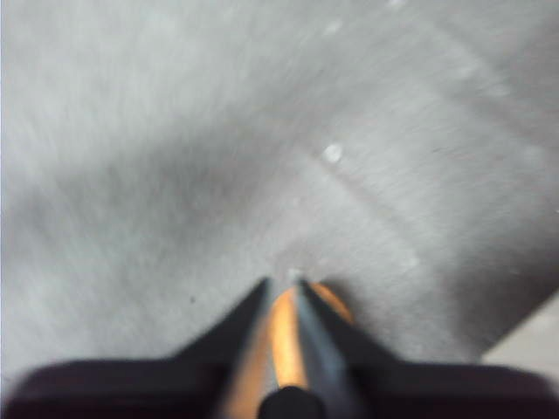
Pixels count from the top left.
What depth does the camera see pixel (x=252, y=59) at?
Around 365 millimeters
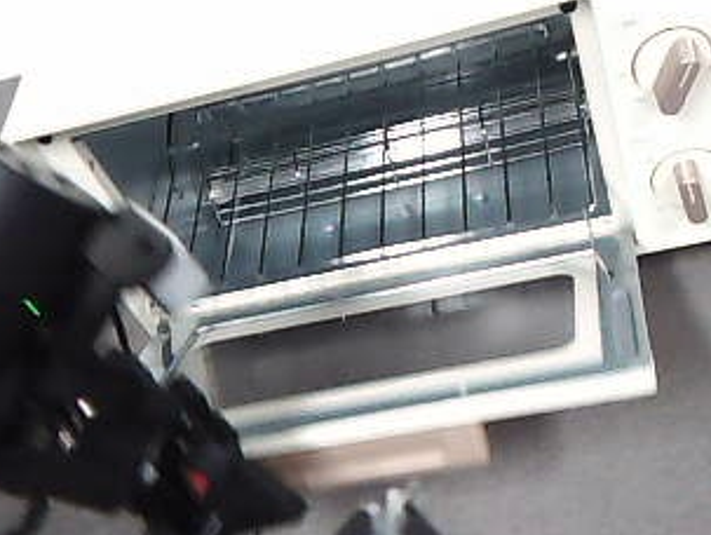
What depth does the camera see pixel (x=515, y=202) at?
Around 607 millimeters
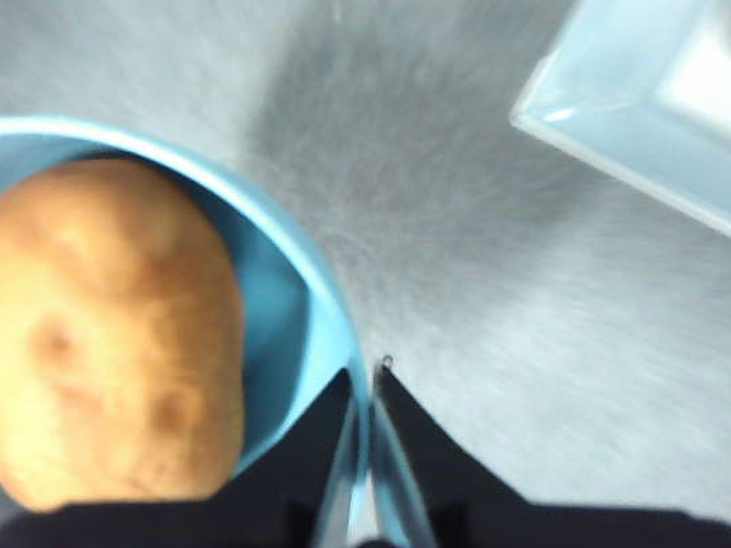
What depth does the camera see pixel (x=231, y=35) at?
Around 216 millimeters
